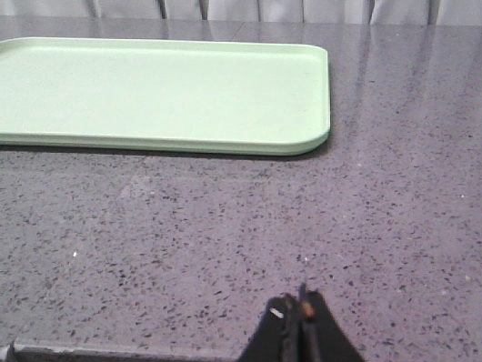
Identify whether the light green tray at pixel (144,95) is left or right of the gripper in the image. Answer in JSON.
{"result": "left"}
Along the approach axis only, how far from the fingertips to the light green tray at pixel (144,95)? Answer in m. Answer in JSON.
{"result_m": 0.31}
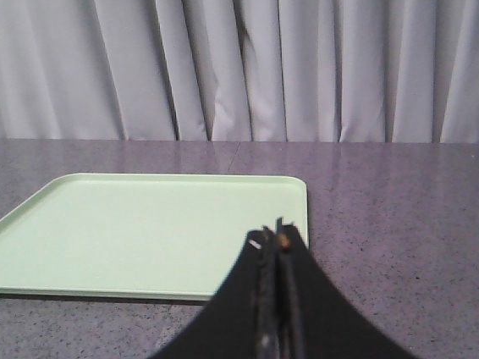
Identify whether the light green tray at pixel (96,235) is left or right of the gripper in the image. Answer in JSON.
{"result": "left"}
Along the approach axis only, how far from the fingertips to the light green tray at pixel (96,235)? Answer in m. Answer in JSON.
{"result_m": 0.33}
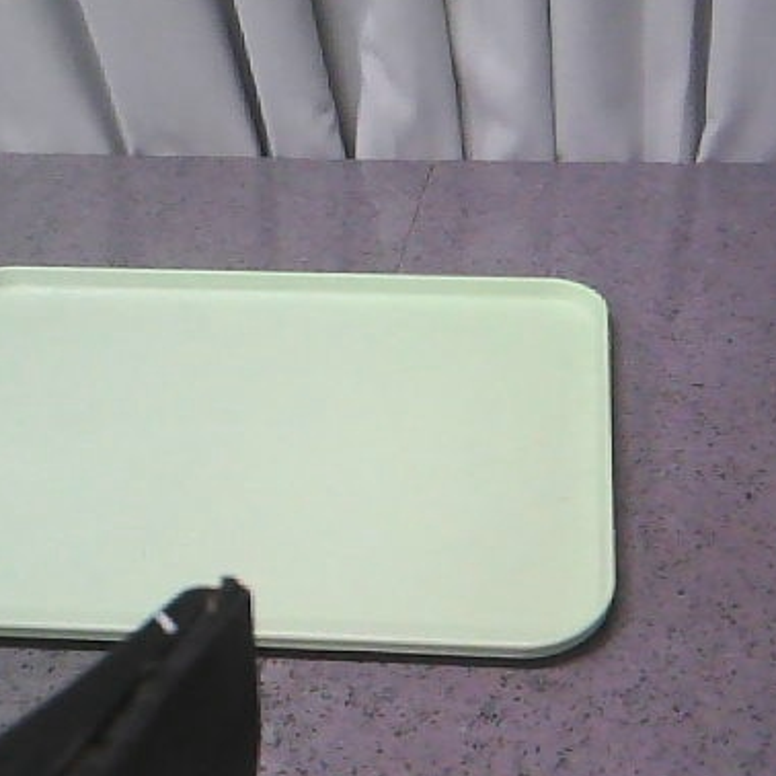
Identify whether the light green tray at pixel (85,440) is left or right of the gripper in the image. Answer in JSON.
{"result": "left"}
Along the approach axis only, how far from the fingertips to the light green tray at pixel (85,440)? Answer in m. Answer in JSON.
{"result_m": 0.33}
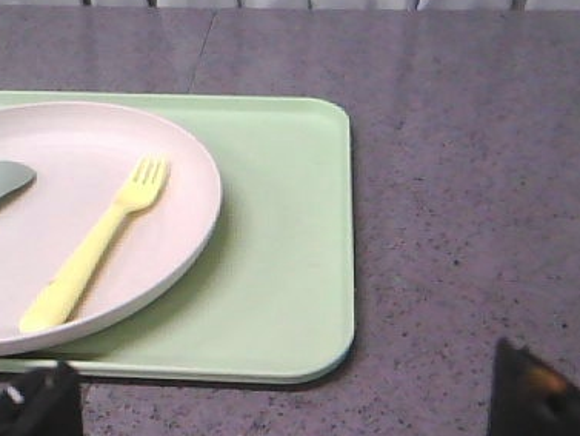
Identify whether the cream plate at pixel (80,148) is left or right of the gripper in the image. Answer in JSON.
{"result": "left"}
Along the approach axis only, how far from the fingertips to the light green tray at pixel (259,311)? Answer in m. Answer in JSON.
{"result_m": 0.26}
